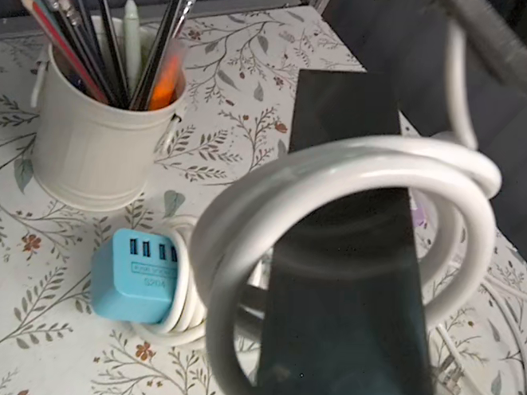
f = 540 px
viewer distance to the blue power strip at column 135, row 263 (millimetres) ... 360
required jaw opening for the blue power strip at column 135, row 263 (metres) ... 0.054
